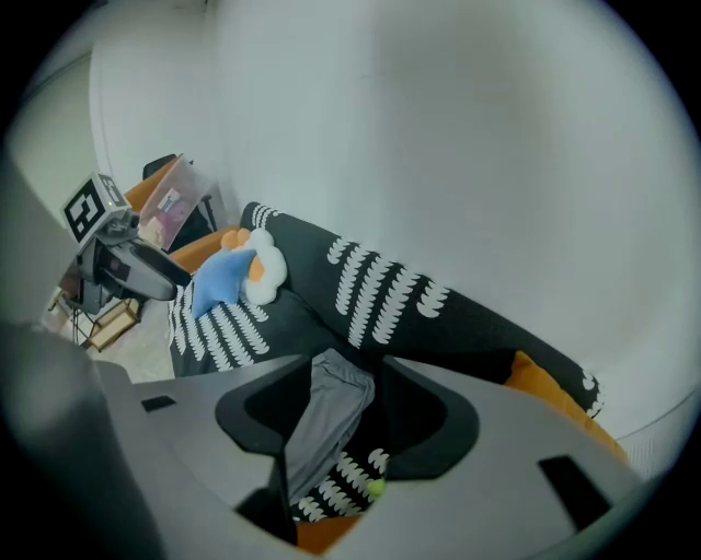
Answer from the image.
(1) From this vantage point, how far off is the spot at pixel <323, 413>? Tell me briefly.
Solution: Close to 331 mm.
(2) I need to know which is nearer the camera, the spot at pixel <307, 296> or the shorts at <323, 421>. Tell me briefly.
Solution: The nearer one is the shorts at <323, 421>.
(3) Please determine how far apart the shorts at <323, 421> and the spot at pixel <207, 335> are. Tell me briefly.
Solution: Just about 499 mm.
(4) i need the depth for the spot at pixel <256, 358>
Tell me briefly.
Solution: 449 mm from the camera.
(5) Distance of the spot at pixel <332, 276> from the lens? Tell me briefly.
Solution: Somewhere near 452 mm.
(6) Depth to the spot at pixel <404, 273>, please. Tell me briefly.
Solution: The depth is 342 mm.
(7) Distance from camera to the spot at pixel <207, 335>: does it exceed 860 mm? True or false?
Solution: false
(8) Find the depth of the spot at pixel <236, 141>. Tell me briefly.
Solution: 706 mm or so.
